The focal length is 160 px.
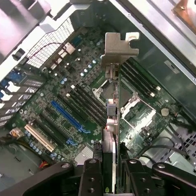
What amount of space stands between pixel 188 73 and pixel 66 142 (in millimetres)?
286

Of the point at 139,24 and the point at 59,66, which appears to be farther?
the point at 59,66

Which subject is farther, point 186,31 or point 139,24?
point 186,31

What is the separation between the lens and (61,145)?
38.4cm

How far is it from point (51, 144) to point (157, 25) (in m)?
0.390

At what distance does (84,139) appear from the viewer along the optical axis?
38.5cm

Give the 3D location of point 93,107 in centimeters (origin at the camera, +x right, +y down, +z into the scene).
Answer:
(-1.1, 2.2, 38.0)

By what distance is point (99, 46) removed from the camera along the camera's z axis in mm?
384

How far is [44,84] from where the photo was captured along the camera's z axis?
38.7cm

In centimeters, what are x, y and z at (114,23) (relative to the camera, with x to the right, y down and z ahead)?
(3.1, -14.4, 31.1)

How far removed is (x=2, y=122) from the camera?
13.86 inches

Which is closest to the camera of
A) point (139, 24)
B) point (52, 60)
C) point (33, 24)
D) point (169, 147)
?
point (139, 24)

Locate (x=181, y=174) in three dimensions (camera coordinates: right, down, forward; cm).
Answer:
(4.7, 4.3, 8.8)

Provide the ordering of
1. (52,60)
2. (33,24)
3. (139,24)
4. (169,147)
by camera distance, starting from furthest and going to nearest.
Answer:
(33,24), (52,60), (169,147), (139,24)

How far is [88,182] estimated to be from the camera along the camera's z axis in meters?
0.080

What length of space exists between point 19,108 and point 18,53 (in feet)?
0.596

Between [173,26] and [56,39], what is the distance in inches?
11.64

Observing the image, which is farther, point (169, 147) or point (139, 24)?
point (169, 147)

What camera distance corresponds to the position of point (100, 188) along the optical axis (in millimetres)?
76

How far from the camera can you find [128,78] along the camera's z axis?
38.2 cm

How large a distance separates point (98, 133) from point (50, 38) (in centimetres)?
23.2

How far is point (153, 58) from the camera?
296mm

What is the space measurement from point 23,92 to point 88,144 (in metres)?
0.186
